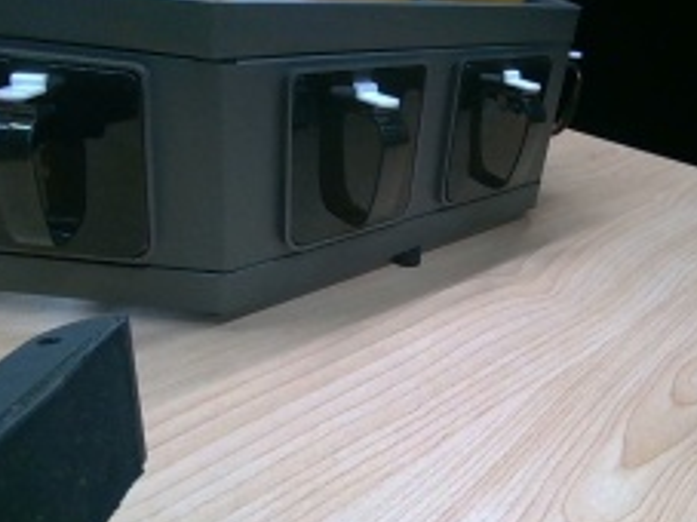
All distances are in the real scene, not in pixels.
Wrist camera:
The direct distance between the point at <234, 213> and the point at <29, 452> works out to 26 cm.
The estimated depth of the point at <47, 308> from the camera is 36 cm.
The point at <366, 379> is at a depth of 32 cm.
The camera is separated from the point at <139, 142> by 30 cm.
